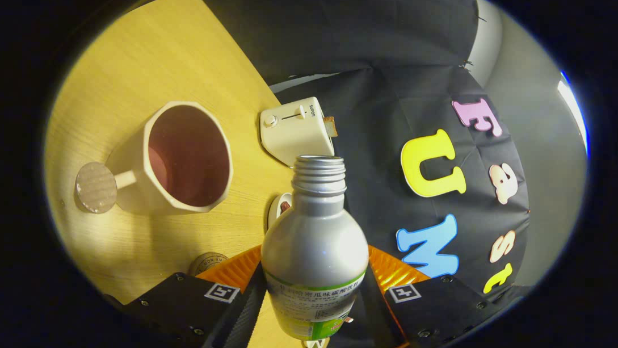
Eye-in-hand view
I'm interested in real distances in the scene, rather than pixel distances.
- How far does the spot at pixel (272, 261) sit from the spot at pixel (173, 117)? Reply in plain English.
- Close to 125 mm.
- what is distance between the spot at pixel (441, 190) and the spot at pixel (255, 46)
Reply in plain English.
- About 1050 mm, straight-line.
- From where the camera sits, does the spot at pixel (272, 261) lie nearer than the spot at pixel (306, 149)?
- Yes.
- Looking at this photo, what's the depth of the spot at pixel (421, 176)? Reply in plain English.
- 616 mm or so.
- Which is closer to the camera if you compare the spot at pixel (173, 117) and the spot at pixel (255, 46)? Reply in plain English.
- The spot at pixel (173, 117), I think.
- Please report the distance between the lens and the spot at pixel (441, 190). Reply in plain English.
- The camera is 583 mm from the spot at pixel (441, 190).
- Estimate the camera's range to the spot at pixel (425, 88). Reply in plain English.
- It's 713 mm away.
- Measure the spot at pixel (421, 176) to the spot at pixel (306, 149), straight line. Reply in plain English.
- Somewhere around 466 mm.
